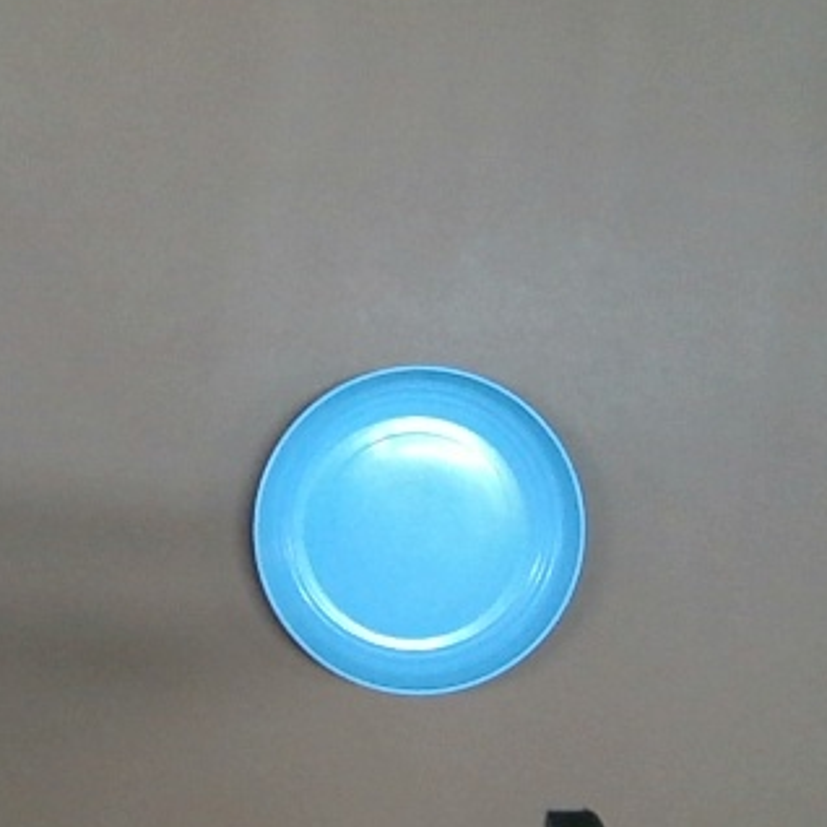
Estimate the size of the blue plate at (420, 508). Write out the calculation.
Actual size ~ 19.8 cm
Edge pixels: (256, 530), (586, 530)
Apparent size = 586 - 256 = 330 px
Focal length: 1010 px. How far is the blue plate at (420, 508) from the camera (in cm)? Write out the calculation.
Distance from the camera = focal length * actual size / apparent size = 1010 * 19.8 / 330 = 60.6 cm
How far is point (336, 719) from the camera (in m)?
0.63
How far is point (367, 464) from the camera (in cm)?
61.9
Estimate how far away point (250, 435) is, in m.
0.62
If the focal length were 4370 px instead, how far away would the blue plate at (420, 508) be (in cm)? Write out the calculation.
Distance from the camera = focal length * actual size / apparent size = 4370 * 19.8 / 330 = 262.2 cm
